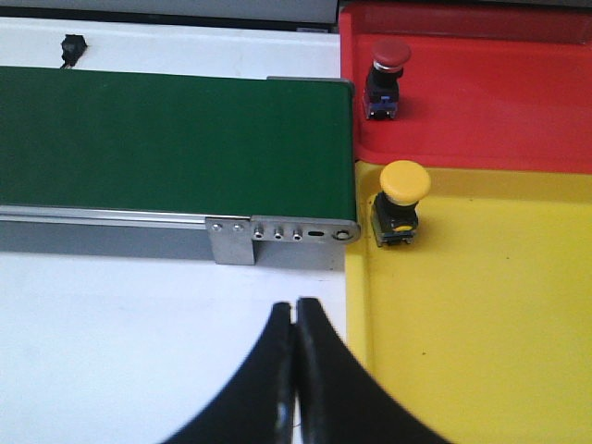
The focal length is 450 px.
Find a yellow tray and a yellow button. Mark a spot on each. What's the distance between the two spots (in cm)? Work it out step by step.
Yellow tray: at (469, 318), depth ≈ 35.5 cm
Yellow button: at (405, 182), depth ≈ 33.5 cm
Offset across the image ≈ 11.7 cm
Depth offset = 35.5 - 33.5 = 2.0 cm
Distance = √(offset across the image² + depth offset²) = √(11.7² + 2.0²) = 11.9 cm
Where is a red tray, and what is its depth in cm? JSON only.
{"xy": [496, 82], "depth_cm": 50.9}
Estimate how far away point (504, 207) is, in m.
0.413
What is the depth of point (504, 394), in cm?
32.4
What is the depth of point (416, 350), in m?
0.341
